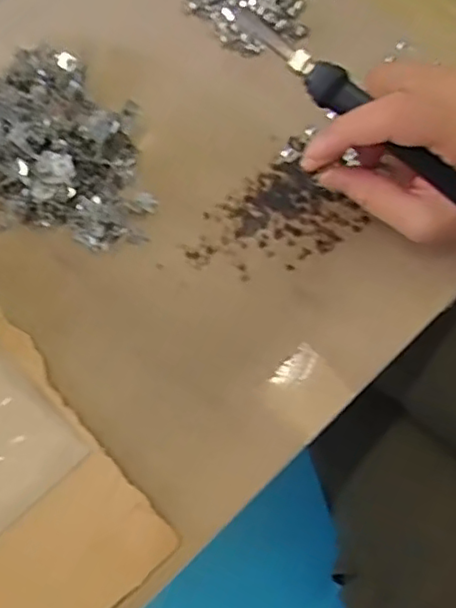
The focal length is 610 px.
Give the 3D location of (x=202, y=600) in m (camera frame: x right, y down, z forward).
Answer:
(-0.044, 0.504, 1.001)

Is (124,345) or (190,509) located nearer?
(190,509)

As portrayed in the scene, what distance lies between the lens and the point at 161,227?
1.363 ft

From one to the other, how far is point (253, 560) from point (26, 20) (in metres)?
0.839

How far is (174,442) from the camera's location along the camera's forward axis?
1.200 feet

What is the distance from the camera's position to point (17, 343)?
38.3 cm

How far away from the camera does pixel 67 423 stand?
1.192ft

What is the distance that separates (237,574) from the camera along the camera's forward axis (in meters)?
0.992

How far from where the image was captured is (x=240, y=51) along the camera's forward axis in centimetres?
46.2

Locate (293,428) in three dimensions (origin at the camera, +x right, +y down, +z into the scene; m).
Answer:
(0.039, 0.076, 0.366)

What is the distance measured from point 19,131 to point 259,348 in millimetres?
216

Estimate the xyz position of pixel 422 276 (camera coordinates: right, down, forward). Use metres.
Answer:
(0.123, -0.016, 0.401)

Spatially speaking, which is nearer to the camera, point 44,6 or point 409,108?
point 409,108

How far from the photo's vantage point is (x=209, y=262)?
407 millimetres

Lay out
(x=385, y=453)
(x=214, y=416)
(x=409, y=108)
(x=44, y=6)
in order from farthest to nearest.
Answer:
(x=385, y=453)
(x=44, y=6)
(x=214, y=416)
(x=409, y=108)

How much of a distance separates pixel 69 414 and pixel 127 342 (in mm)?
58

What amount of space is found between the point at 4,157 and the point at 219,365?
204mm

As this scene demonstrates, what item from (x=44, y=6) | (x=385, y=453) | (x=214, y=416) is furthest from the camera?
(x=385, y=453)

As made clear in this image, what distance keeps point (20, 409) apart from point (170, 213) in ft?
0.531

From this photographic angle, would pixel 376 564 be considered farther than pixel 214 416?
Yes

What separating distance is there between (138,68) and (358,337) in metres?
0.252

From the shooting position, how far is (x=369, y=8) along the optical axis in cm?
47.8

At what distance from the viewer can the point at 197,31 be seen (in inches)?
18.55
